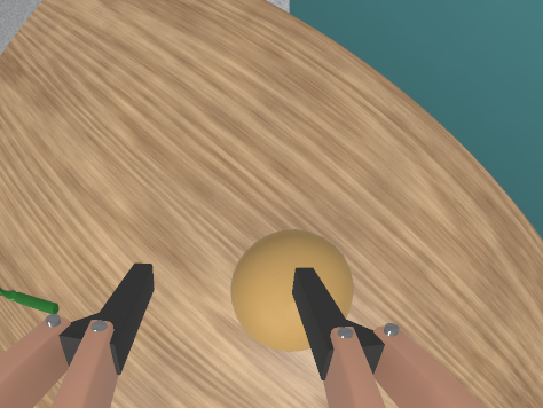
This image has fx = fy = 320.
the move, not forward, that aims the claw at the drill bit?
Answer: left 6.9 inches, then down 2.9 inches
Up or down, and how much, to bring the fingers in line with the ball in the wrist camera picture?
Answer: down 0.3 inches
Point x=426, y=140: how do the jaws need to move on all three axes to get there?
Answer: right 5.5 inches, then up 2.2 inches, then forward 3.1 inches
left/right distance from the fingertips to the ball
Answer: right 0.9 inches
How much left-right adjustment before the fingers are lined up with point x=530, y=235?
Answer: right 9.3 inches
